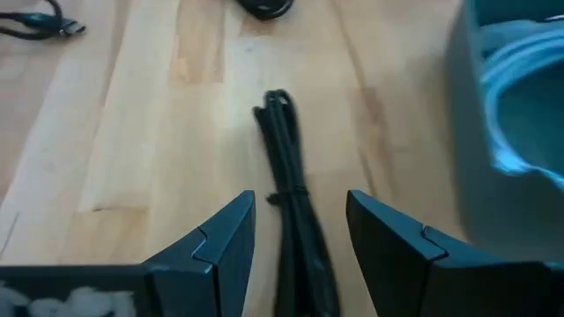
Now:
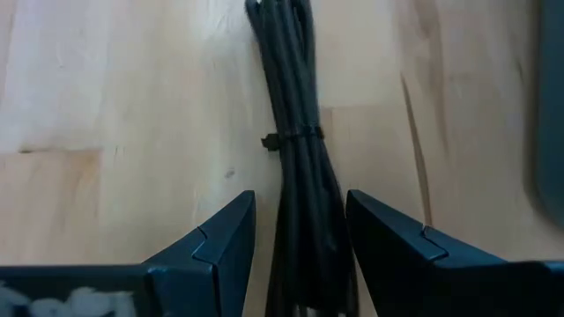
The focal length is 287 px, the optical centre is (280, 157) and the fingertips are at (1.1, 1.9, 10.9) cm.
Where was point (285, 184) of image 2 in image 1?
[282, 228]
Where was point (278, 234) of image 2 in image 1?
[279, 265]
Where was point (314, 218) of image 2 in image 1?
[304, 246]
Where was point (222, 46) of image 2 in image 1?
[235, 135]
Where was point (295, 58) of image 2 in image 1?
[286, 140]
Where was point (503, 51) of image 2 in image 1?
[431, 129]
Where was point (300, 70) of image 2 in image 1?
[290, 148]
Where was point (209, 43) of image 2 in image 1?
[225, 133]
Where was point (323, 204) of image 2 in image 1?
[311, 236]
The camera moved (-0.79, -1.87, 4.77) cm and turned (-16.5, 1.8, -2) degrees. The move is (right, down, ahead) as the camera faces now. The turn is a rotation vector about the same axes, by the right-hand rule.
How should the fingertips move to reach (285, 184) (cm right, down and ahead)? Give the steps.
Match in image 1: (282, 228)
Lens distortion: small
With the camera's turn undone = (282, 228) rotated by (16.5, -1.8, 2) degrees = (272, 144)
Parallax in y = 144 - 184 = -40 px
Pixels from centre = 144 - 157 = -13 px
Depth = (focal length * move down - pixels from centre * move ahead) / parallax = (287 * (-1.87) - (-13) * 4.77) / (-40) = (-536.69 - (-62.01)) / (-40) = -474.68 / (-40) = 11.9 cm
Right of the camera = (x - centre x) * depth / focal length = (285 - 280) * 11.9 / 287 = 0.2 cm
Down from the camera = (y - centre y) * depth / focal length = (184 - 157) * 11.9 / 287 = 1.1 cm
From the fingertips = (right, down, depth) - fingertips = (0.2, 1.1, 11.9) - (1.1, 1.9, 10.9) = (-0.9, -0.8, 1.0) cm
Between the fingers? maybe
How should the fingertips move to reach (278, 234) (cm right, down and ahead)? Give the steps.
Match in image 1: (279, 265)
Lens distortion: small
With the camera's turn undone = (279, 265) rotated by (16.5, -1.8, 2) degrees = (268, 177)
Parallax in y = 177 - 234 = -57 px
Pixels from centre = 177 - 157 = 20 px
Depth = (focal length * move down - pixels from centre * move ahead) / parallax = (287 * (-1.87) - 20 * 4.77) / (-57) = (-536.69 - 95.4) / (-57) = -632.09 / (-57) = 11.1 cm
Right of the camera = (x - centre x) * depth / focal length = (278 - 280) * 11.1 / 287 = -0.1 cm
Down from the camera = (y - centre y) * depth / focal length = (234 - 157) * 11.1 / 287 = 3.0 cm
From the fingertips = (right, down, depth) - fingertips = (-0.1, 3.0, 11.1) - (1.1, 1.9, 10.9) = (-1.2, 1.1, 0.2) cm
Between the fingers? maybe
